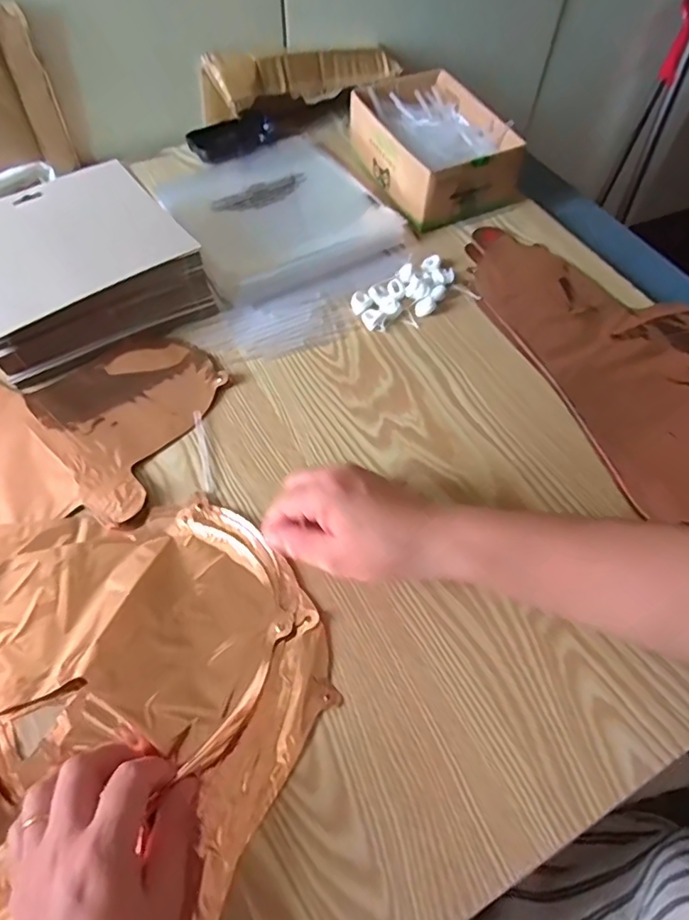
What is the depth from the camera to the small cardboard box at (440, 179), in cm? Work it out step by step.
Edge pixels: (372, 83), (496, 208)
Actual size across the line of sight ≈ 20.4 cm
Size in the image = √((496 - 372)² + (208 - 83)²) = 176 px
Focal length ≈ 550 px
Distance = focal length × actual size / size in the image = 550 × 20.4 / 176 = 63.8 cm
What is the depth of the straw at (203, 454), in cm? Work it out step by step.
Edge pixels: (198, 411), (210, 496)
Actual size across the line of sight ≈ 7.1 cm
Size in the image = √((210 - 198)² + (496 - 411)²) = 86 px
Distance = focal length × actual size / size in the image = 550 × 7.1 / 86 = 45.4 cm
